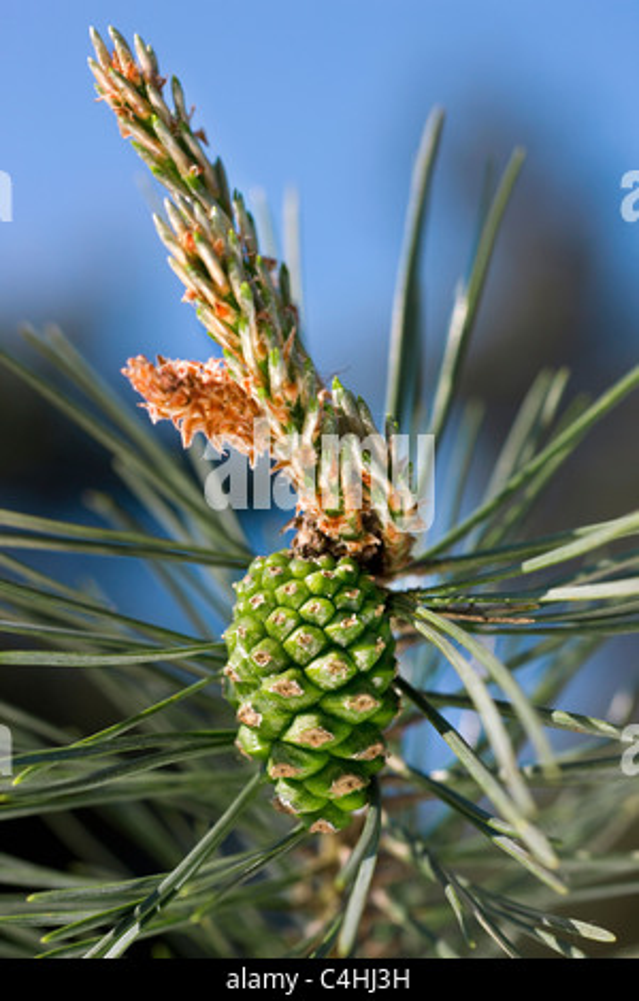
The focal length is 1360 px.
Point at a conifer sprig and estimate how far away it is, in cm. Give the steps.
Position in the image: (252, 331)
Edges: (94, 33), (380, 569)
Size in the image = √((380 - 94)² + (569 - 33)²) = 608 px
True size ≈ 7.3 cm
Depth = focal length × true size / size in the image = 1360 × 7.3 / 608 = 16.3 cm
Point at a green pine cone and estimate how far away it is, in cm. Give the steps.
Position in the image: (312, 682)
Edges: (297, 556), (326, 831)
Size in the image = √((326 - 297)² + (831 - 556)²) = 277 px
True size ≈ 3.4 cm
Depth = focal length × true size / size in the image = 1360 × 3.4 / 277 = 16.7 cm
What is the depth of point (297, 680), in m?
0.164
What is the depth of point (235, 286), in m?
0.161
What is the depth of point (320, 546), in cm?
17.9
